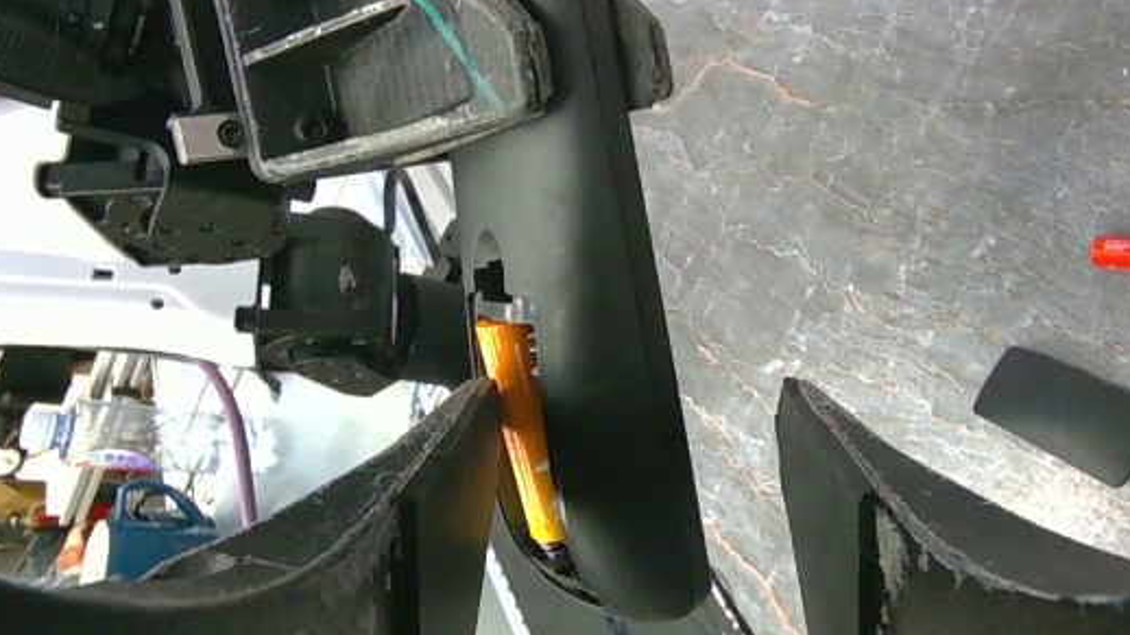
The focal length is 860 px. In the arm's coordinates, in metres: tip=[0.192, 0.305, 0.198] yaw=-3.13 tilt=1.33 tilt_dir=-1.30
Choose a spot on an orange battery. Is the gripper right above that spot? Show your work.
Orange battery: at (505, 341)
Spot straight below the gripper: (635, 398)
Error right in the image ≈ -0.011 m
Error up in the image ≈ 0.009 m
Image right, in the arm's axes = (cos(yaw), sin(yaw)) = (cos(-3.13), sin(-3.13)) = (-1.000, -0.012)
Image up, in the arm's axes = (-sin(yaw), cos(yaw)) = (0.012, -1.000)
Move = error right · image right + error up · image up = -0.011 · (-1.000, -0.012) + 0.009 · (0.012, -1.000) = (0.011, -0.009) m
Target = tip + move = (0.192, 0.305) + (0.011, -0.009) = (0.203, 0.296) m
Distance to move = √(0.011² + (-0.009)²) = 0.014 m
Lined up (within 0.02 m)? 0.014 < 0.02, so yes
